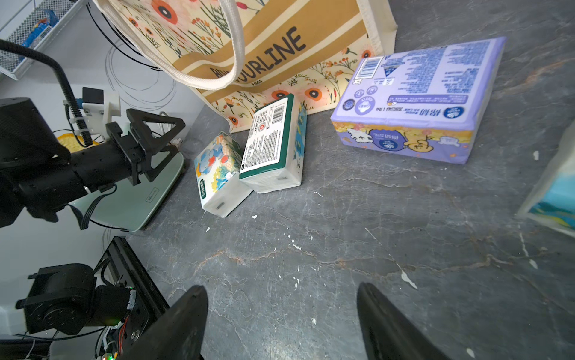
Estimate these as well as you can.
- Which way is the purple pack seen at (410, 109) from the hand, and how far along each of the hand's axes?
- right: 0.123 meters / up: 0.058 meters / forward: 0.141 meters
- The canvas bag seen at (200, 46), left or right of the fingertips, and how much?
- left: 0.114 meters
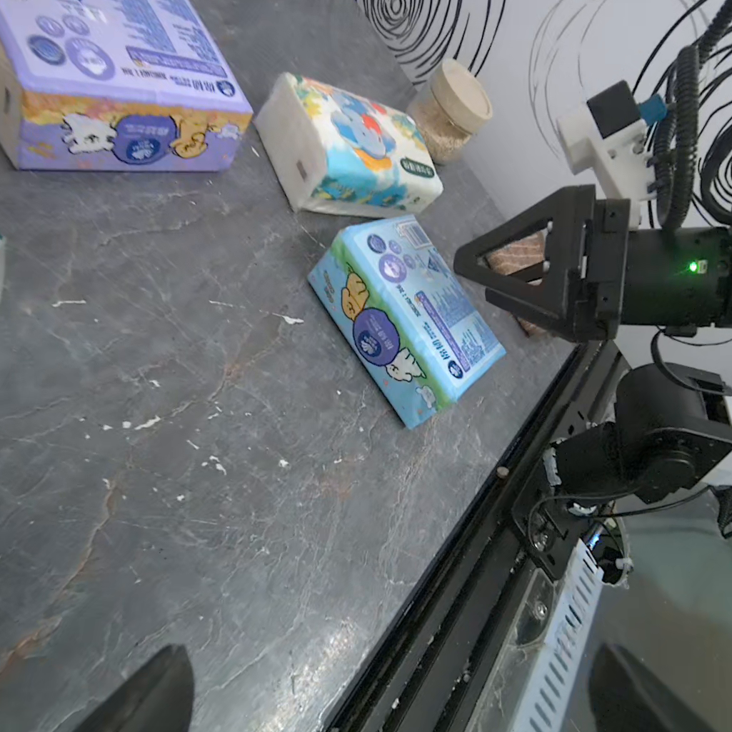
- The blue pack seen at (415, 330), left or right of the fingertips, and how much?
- right: 0.015 meters
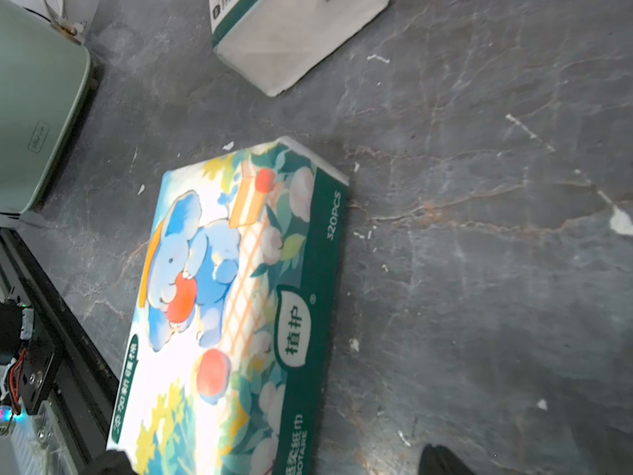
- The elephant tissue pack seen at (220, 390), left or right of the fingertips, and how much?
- left: 0.021 meters
